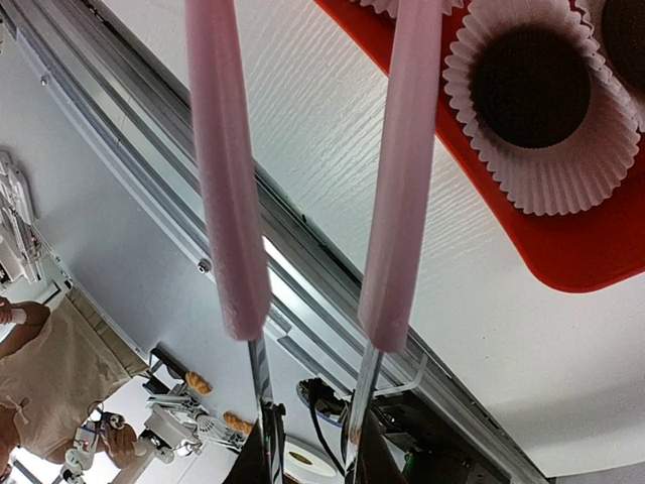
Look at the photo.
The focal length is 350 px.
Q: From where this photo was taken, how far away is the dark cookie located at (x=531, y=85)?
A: 9.9 cm
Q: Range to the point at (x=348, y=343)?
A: 24.4 cm
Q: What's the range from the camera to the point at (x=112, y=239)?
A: 34.3 cm
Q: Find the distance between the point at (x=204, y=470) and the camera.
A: 209.3 cm
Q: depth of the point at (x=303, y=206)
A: 20.4 cm
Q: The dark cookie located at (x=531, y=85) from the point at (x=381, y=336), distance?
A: 10.5 cm
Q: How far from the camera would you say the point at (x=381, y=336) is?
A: 6.6 cm
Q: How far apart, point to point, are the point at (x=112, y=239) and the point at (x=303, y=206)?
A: 26.1 cm
